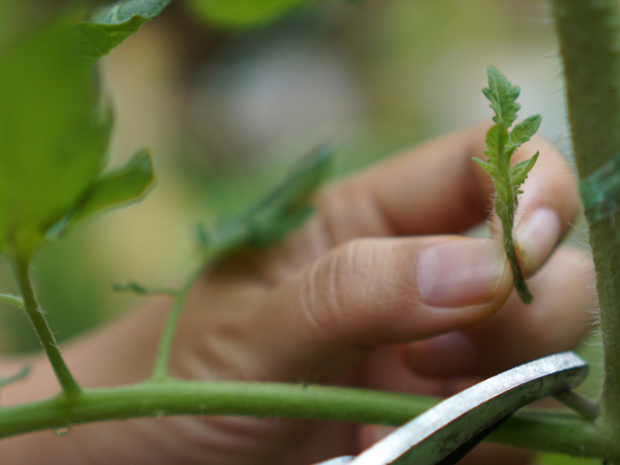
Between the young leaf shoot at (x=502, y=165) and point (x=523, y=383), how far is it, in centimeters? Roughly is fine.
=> 5 centimetres
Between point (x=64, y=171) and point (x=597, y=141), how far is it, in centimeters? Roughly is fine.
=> 11 centimetres
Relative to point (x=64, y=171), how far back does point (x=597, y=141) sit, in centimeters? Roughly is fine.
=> 4 centimetres
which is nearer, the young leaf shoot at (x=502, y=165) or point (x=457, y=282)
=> the young leaf shoot at (x=502, y=165)
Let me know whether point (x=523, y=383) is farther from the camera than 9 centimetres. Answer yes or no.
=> yes
